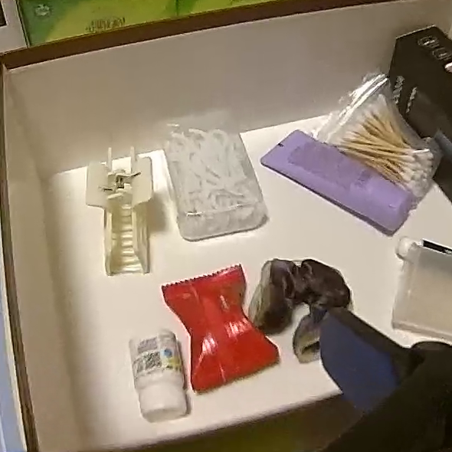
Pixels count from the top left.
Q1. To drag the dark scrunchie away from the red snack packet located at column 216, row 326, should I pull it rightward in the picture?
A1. yes

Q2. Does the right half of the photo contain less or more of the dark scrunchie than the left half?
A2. more

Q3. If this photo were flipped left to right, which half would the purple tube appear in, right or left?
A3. left

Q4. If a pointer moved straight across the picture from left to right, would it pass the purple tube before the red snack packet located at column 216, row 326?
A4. no

